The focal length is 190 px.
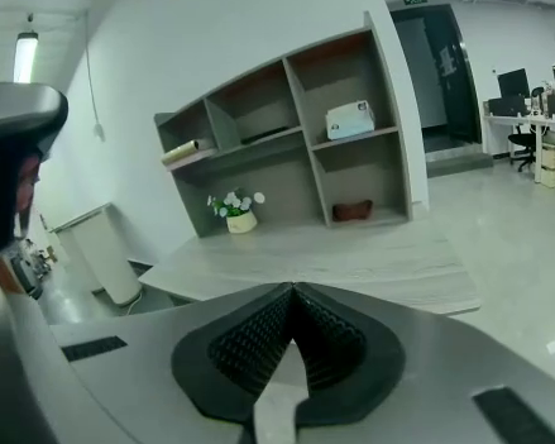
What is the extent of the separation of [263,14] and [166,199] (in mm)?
1012

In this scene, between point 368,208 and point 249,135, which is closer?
point 368,208

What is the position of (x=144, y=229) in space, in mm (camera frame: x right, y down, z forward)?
(-972, 85, 1295)

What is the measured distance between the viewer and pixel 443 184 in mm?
1983

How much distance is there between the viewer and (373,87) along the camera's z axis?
44.4 cm

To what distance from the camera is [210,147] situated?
0.667 metres

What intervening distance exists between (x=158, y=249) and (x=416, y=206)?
157.2 centimetres

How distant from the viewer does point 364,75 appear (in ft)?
1.427

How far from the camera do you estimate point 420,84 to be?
84.85 inches

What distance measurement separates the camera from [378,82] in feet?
1.391

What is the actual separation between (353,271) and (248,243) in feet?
1.311

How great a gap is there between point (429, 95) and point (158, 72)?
379.2 cm

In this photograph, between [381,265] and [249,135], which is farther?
[249,135]

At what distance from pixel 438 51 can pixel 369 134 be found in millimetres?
3712

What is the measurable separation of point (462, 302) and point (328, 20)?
2.625 ft

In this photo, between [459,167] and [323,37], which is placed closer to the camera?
[323,37]

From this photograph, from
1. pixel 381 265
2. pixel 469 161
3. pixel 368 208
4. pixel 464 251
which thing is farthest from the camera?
pixel 469 161

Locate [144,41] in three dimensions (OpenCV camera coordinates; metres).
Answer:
(-0.724, -0.868, 0.614)

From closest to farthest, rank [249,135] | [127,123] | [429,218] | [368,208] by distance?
[429,218]
[368,208]
[249,135]
[127,123]

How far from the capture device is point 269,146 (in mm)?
668

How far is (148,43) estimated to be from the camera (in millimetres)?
615

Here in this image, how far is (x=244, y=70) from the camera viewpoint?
54.9 centimetres

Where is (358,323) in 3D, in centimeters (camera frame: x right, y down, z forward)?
(3.1, 4.1, 6.9)
